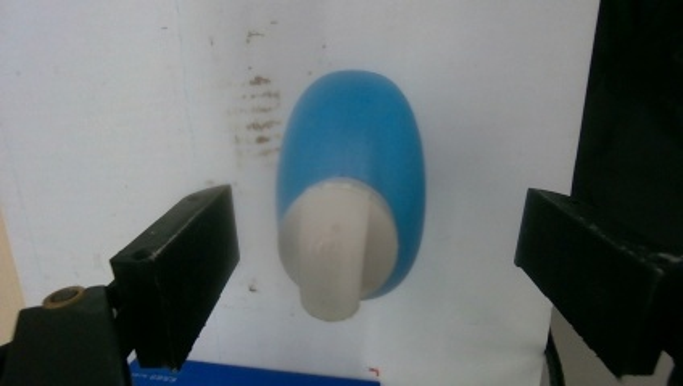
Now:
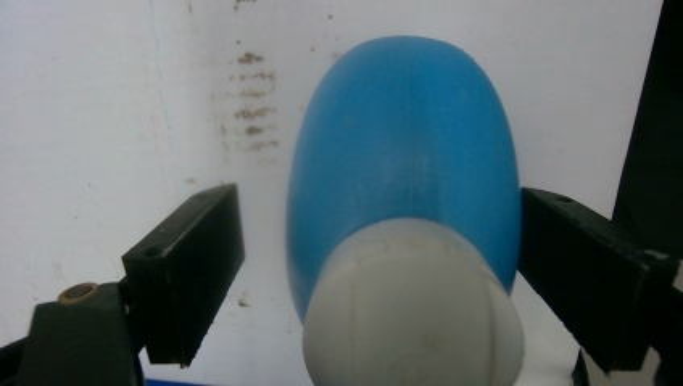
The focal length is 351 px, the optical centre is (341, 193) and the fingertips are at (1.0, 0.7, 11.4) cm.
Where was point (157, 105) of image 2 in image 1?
[183, 120]
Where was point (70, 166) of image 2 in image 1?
[110, 171]
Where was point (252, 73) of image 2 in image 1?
[260, 92]
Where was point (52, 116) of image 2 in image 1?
[98, 130]
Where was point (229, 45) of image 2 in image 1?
[242, 71]
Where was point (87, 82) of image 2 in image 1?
[128, 102]
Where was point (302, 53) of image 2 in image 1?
[301, 76]
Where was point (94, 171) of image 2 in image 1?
[130, 175]
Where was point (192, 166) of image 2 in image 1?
[211, 170]
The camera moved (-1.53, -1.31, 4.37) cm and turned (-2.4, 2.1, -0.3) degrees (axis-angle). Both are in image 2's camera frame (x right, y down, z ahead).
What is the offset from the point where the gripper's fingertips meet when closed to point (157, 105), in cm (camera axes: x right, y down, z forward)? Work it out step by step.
Same point in image 1: (183, 120)
Lens distortion: small
With the camera's turn undone = (183, 120) rotated by (2.4, -2.1, 0.3) degrees = (166, 102)
Parallax in x = 166 - 157 = 9 px, too small to triangulate
Depth ~ 23.6 cm
Right of the camera ~ -12.5 cm
Down from the camera ~ -6.0 cm
From the fingertips = (right, down, depth) - fingertips = (-12.5, -6.0, 23.6) - (1.0, 0.7, 11.4) = (-13.5, -6.7, 12.2) cm
Between the fingers? no
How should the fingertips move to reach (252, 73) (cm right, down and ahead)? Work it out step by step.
Same point in image 1: (260, 92)
Lens distortion: small
With the camera's turn undone = (260, 92) rotated by (2.4, -2.1, 0.3) degrees = (246, 74)
Parallax in x = 246 - 252 = -6 px, too small to triangulate
Depth ~ 22.4 cm
Right of the camera = (x - centre x) * depth / focal length = (252 - 341) * 22.4 / 351 = -5.7 cm
Down from the camera = (y - centre y) * depth / focal length = (73 - 193) * 22.4 / 351 = -7.7 cm
From the fingertips = (right, down, depth) - fingertips = (-5.7, -7.7, 22.4) - (1.0, 0.7, 11.4) = (-6.7, -8.4, 11.0) cm
Between the fingers? no
